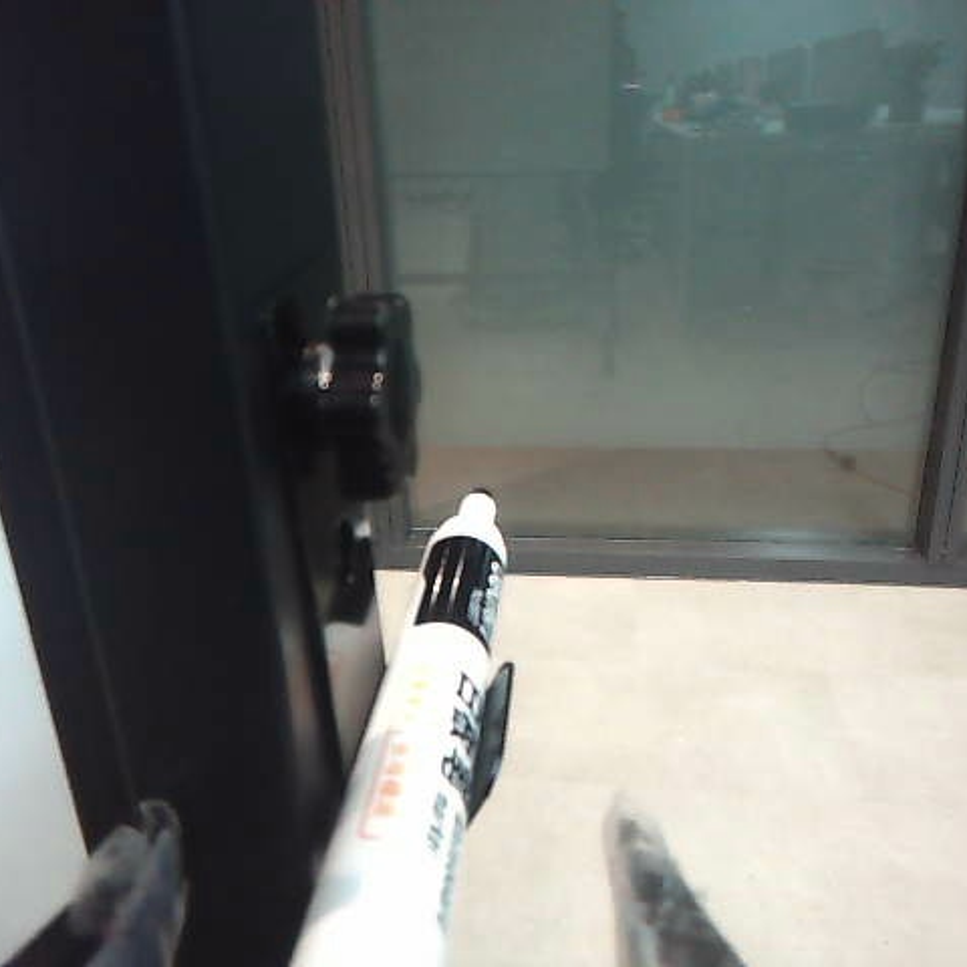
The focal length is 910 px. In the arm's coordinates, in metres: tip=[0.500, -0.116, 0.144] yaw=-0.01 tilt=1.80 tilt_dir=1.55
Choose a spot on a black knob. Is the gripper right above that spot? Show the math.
Black knob: pixel (359, 373)
Spot straight below the gripper: (395, 837)
Offset right in the image ~ -0.001 m
Offset up in the image ~ 0.006 m
Image right, in the arm's axes = (cos(yaw), sin(yaw)) = (cos(-0.01), sin(-0.01)) = (1.000, -0.010)
Image up, in the arm's axes = (-sin(yaw), cos(yaw)) = (0.010, 1.000)
Move = offset right * image right + offset up * image up = -0.001 * (1.000, -0.010) + 0.006 * (0.010, 1.000) = (-0.001, 0.006) m
New position = tip + move = (0.500, -0.116) + (-0.001, 0.006) = (0.499, -0.110) m
Distance to move = sqrt((-0.001)**2 + 0.006**2) = 0.006 m
Lined up (within 0.02 m)? 0.006 < 0.02, so yes
